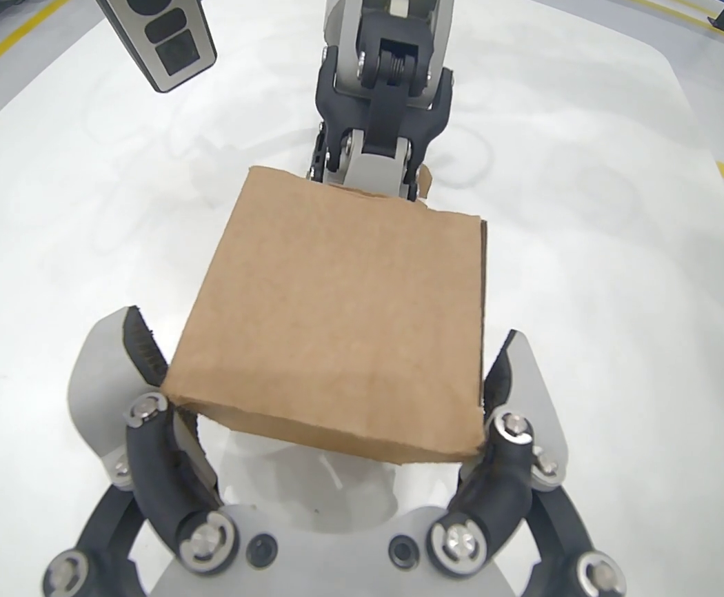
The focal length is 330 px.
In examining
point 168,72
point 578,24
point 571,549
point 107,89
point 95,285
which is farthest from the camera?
point 578,24

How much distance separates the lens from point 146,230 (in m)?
0.19

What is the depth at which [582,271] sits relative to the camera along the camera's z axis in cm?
22.2

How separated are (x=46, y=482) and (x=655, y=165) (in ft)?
1.54

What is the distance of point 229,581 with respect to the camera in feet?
0.16

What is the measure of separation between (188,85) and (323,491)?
11.82 inches

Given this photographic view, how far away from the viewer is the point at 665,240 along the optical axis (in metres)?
0.25

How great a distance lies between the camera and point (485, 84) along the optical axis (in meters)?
0.31

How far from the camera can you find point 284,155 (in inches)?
9.02

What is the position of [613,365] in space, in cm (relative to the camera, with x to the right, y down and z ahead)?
(14.5, 3.8, 19.2)

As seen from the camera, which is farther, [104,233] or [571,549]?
[104,233]

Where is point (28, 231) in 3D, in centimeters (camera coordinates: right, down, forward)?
(-19.6, -4.1, 17.3)

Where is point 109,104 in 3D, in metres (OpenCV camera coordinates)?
(-0.188, -0.146, 0.230)

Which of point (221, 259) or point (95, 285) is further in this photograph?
point (95, 285)

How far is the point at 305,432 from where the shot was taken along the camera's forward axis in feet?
0.30

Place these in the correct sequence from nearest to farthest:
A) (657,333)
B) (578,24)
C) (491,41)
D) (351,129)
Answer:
(351,129) → (657,333) → (491,41) → (578,24)

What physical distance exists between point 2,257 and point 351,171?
0.21 m

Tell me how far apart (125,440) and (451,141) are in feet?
0.90

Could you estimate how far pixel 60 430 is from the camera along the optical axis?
0.428 feet

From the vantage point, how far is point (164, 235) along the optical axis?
186 millimetres

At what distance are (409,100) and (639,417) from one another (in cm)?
20.0

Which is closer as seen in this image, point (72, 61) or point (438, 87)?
point (438, 87)

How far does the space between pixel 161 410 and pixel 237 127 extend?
223 millimetres
